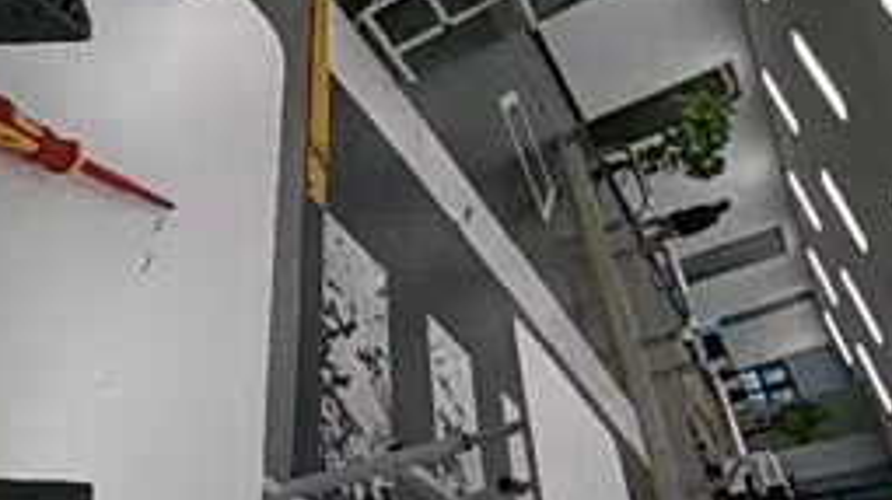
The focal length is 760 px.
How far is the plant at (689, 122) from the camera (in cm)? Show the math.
True span ≈ 85.2 cm
Edge pixels: (682, 168), (694, 92)
Apparent span = sqrt((694 - 682)^2 + (168 - 92)^2) = 77 px
Depth = focal length * true span / apparent span = 760 * 85.2 / 77 = 840.9 cm
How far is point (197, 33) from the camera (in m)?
0.727
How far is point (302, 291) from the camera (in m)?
2.282
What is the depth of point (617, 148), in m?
8.859
